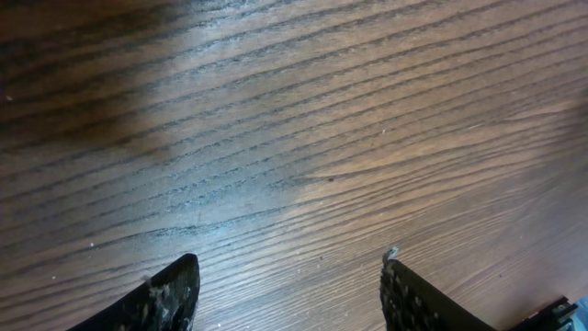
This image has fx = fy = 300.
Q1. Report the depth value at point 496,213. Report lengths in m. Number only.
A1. 0.239

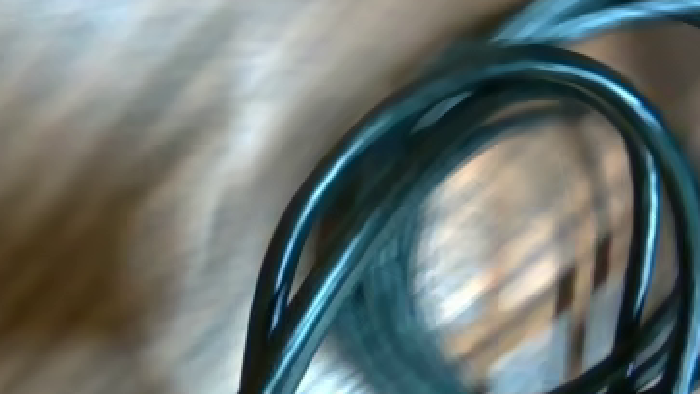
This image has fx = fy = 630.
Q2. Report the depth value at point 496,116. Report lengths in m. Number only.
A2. 0.134

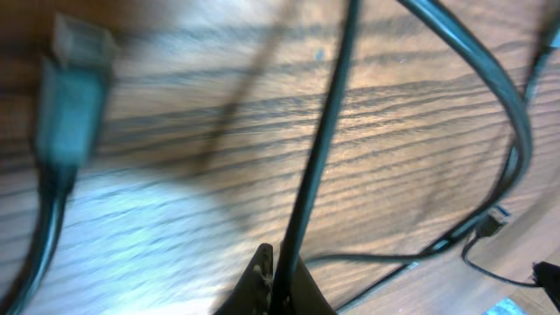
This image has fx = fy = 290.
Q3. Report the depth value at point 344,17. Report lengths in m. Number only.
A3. 0.084

